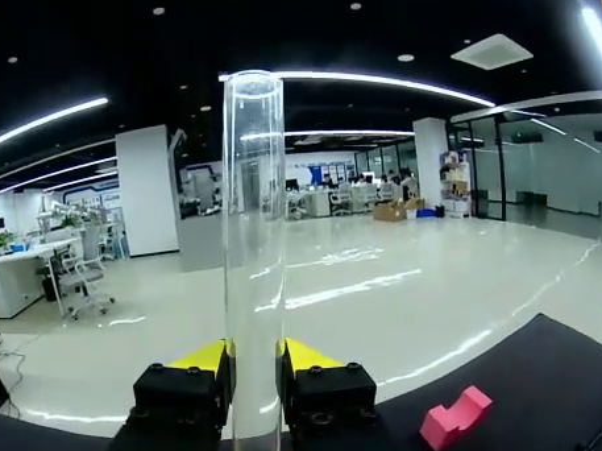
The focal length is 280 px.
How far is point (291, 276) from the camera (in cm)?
321.4
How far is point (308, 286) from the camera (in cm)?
284.1
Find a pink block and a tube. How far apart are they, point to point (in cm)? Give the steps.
Pink block: at (443, 427), depth ≈ 19.3 cm
Tube: at (252, 152), depth ≈ 8.9 cm
Gap across the image ≈ 29.1 cm
Depth gap = 19.3 − 8.9 = 10.4 cm
Straight-line distance = √(gap across the image² + depth gap²) = √(29.1² + 10.4²) = 30.9 cm
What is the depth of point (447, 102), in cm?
425.6
